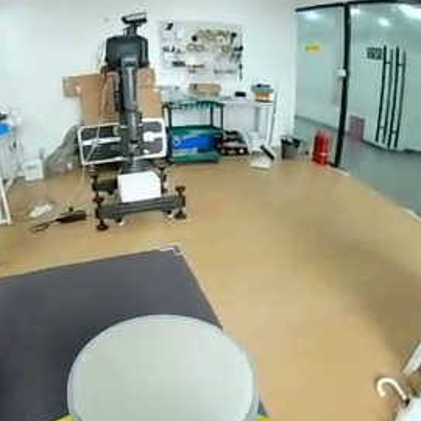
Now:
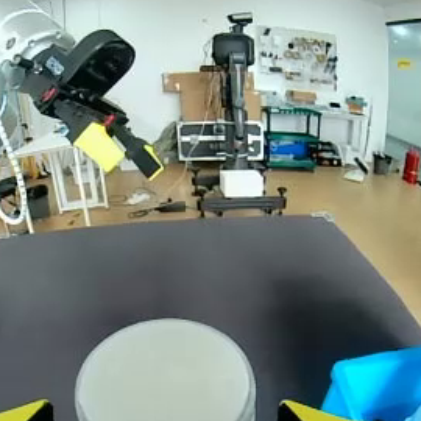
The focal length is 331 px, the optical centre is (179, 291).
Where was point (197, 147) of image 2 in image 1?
[97, 150]
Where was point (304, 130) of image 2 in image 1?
[208, 122]
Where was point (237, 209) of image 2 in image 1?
[136, 213]
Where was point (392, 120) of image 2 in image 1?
[300, 104]
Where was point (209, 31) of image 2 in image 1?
[108, 32]
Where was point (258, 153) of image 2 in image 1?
[160, 150]
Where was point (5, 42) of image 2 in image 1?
out of view
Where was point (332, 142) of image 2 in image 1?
[238, 131]
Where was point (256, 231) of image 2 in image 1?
[95, 279]
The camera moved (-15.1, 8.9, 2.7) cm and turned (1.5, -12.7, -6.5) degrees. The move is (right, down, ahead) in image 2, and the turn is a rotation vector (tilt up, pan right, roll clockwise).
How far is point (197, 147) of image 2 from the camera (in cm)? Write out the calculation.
Match in image 1: (97, 150)
Lens distortion: too large to triangulate
Depth by eye ≈ 319.7 cm
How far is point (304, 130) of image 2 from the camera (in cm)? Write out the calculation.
Match in image 1: (208, 122)
Lens distortion: too large to triangulate
Depth by eye ≈ 349.9 cm
